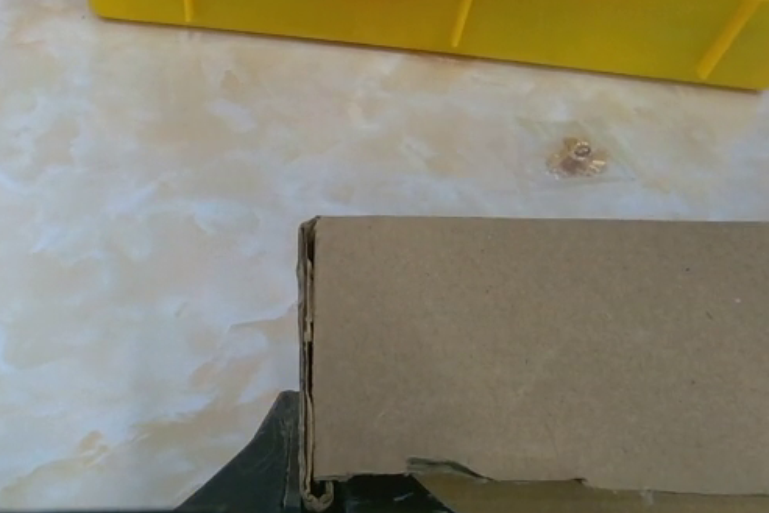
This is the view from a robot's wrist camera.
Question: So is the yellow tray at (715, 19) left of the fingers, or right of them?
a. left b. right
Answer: b

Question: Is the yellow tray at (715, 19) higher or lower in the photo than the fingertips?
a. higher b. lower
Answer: a

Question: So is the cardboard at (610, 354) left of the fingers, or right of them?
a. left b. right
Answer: b

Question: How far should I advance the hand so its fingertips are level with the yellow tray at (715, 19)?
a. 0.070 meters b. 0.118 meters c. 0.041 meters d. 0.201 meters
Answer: d

